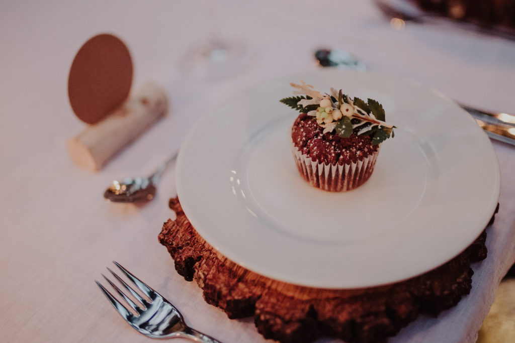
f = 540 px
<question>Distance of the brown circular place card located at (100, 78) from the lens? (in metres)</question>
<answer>0.502</answer>
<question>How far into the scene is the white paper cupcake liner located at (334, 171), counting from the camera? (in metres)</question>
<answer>0.421</answer>
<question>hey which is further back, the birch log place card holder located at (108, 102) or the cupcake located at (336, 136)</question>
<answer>birch log place card holder</answer>
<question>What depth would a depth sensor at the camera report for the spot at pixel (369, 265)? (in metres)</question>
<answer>0.356</answer>
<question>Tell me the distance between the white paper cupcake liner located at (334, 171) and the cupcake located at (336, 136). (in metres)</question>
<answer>0.027</answer>
